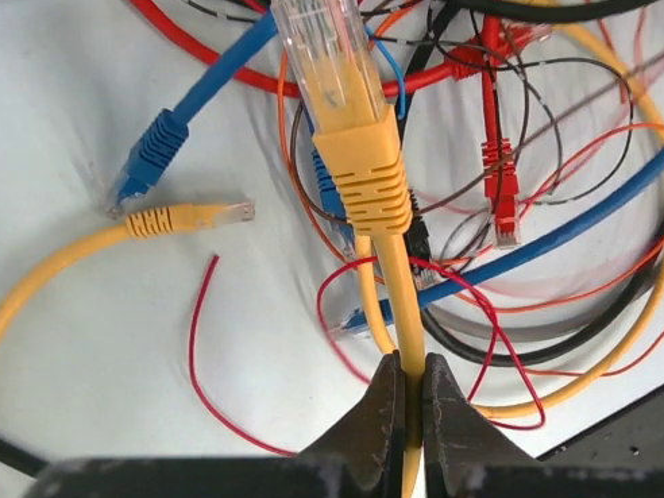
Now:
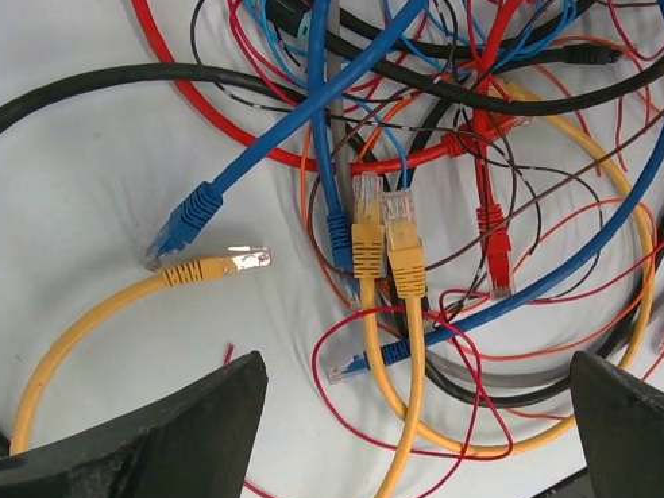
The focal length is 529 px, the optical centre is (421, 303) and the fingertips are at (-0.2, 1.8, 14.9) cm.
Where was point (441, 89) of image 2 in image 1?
out of view
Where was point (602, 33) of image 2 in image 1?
out of view
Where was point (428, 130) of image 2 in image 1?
[429, 44]
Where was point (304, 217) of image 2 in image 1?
[286, 156]
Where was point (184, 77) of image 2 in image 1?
out of view
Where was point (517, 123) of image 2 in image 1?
[534, 38]
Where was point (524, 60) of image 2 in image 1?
out of view
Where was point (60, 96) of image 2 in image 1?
out of view
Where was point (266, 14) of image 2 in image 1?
out of view
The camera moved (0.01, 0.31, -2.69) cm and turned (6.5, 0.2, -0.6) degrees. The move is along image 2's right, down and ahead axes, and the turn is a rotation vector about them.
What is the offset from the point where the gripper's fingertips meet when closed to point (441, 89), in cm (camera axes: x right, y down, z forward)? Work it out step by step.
In image 1: out of view, so can't triangulate
Depth by eye ≈ 22.2 cm
Right of the camera = (x - centre x) * depth / focal length = (441 - 421) * 22.2 / 529 = 0.8 cm
Down from the camera = (y - centre y) * depth / focal length = (89 - 303) * 22.2 / 529 = -9.0 cm
Offset = (right, down, depth) - fingertips = (0.8, -9.0, 22.2) - (-0.2, 1.8, 14.9) = (1.0, -10.8, 7.3) cm
Is that point where the fingertips would close? no
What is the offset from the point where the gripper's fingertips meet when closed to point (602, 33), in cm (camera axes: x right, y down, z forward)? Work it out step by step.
In image 1: out of view, so can't triangulate
Depth by eye ≈ 28.3 cm
Right of the camera ≈ 9.8 cm
Down from the camera ≈ -14.6 cm
Offset = (right, down, depth) - fingertips = (9.8, -14.6, 28.3) - (-0.2, 1.8, 14.9) = (10.0, -16.4, 13.4) cm
Is that point where the fingertips would close? no
